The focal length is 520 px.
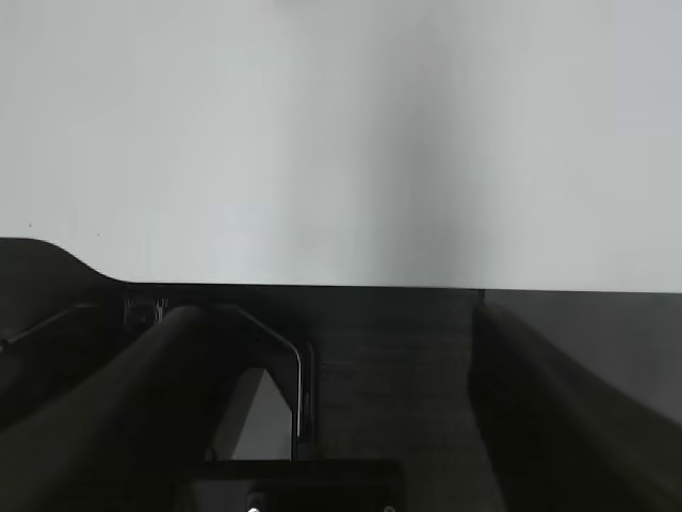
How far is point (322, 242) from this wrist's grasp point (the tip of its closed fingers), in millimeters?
190

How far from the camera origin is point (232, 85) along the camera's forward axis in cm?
30.2

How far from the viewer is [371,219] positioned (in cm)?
31.0

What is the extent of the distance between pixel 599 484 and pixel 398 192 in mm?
249

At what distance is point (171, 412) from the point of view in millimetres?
100

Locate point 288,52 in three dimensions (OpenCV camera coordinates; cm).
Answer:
(-3.2, -10.5, 30.2)

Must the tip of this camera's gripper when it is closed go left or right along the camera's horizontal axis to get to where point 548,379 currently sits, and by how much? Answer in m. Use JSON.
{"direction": "right", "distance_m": 0.034}

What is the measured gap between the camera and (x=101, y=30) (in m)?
0.298

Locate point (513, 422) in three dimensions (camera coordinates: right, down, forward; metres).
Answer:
(0.031, 0.034, 0.097)

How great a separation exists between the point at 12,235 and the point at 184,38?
5.94 inches

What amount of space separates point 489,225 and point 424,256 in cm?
4.3

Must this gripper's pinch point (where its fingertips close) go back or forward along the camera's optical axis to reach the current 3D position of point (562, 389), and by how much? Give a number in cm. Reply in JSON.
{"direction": "back", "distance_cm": 3.9}

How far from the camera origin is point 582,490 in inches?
2.79

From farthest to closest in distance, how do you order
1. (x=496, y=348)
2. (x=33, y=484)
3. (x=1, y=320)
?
(x=1, y=320) → (x=496, y=348) → (x=33, y=484)

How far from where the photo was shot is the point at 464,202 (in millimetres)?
310

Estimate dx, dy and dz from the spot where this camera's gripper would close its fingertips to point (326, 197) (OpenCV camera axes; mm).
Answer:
(-9, -48, 187)

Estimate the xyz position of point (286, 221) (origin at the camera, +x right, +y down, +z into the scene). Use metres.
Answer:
(-0.034, -0.009, 0.308)

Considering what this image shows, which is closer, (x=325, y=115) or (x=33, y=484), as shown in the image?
(x=33, y=484)

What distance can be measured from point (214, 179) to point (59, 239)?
9.6 cm

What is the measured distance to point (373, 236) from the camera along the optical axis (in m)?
0.310

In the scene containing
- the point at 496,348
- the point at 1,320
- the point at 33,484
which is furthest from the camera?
the point at 1,320

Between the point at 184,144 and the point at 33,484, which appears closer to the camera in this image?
the point at 33,484

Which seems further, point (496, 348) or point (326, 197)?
point (326, 197)

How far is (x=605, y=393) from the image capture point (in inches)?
3.23

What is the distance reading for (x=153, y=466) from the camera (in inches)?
3.64

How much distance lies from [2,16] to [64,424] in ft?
1.012
